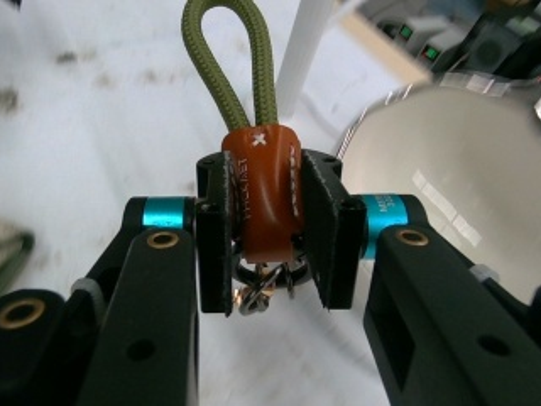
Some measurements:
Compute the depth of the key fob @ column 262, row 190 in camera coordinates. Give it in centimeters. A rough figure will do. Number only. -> 11
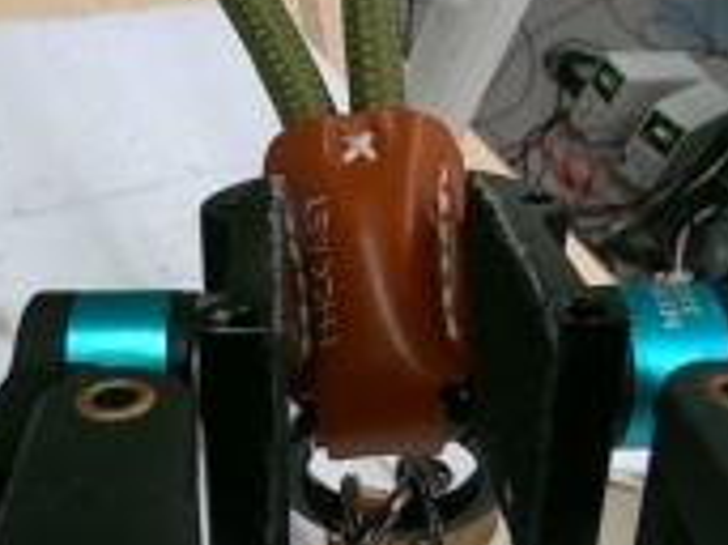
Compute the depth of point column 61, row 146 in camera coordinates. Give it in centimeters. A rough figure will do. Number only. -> 41
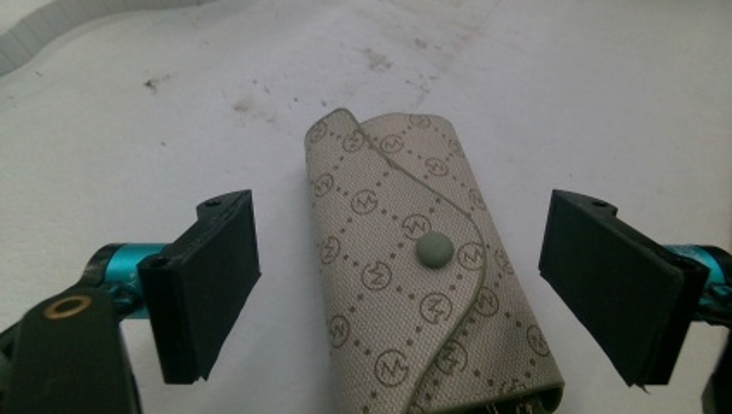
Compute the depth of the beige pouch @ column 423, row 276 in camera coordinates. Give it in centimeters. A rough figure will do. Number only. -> 10
